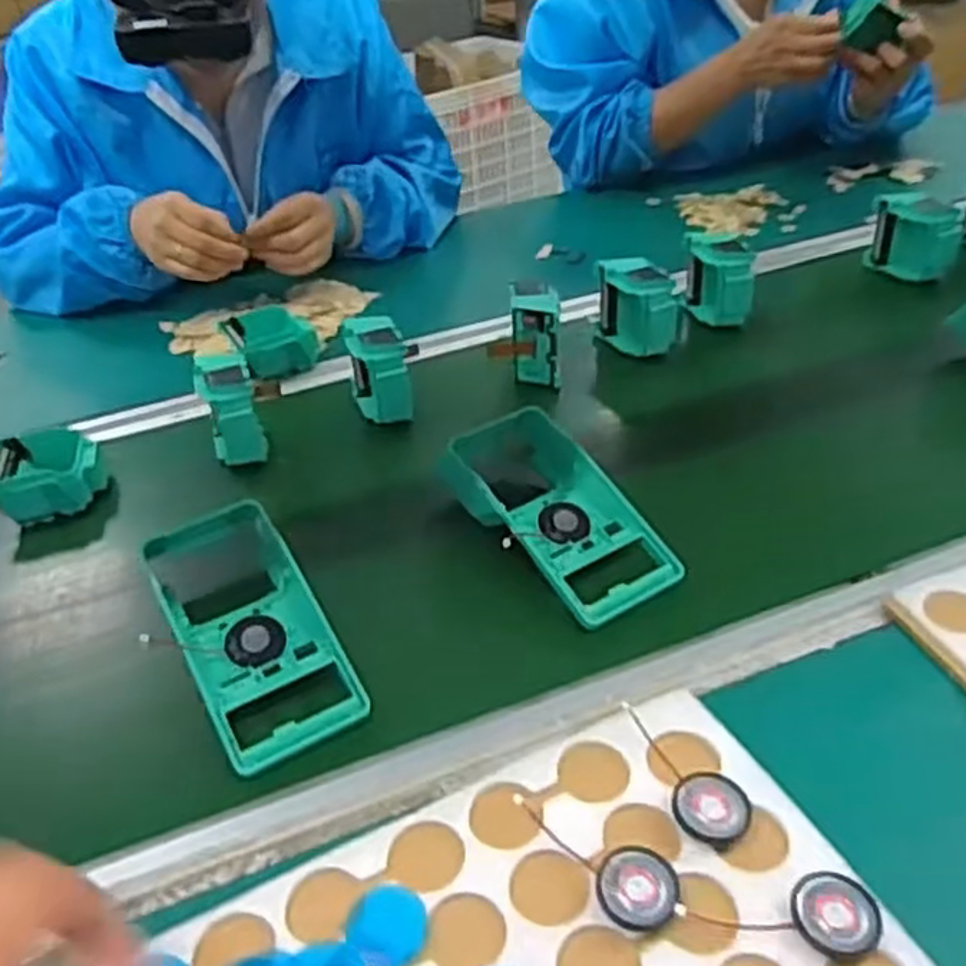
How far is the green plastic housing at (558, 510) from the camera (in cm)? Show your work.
Endpoints: (474, 429), (646, 602)
Physical size ≈ 16.5 cm
Size in pixels = √((646 - 474)² + (602 - 429)²) = 244 px
Focal length ≈ 910 px
Distance from the camera = focal length · physical size / size in pixels = 910 · 16.5 / 244 = 61.5 cm
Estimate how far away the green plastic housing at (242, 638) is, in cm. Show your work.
Endpoints: (195, 521), (309, 749)
Physical size ≈ 15.4 cm
Size in pixels = √((309 - 195)² + (749 - 521)²) = 255 px
Distance from the camera = focal length · physical size / size in pixels = 910 · 15.4 / 255 = 55.0 cm
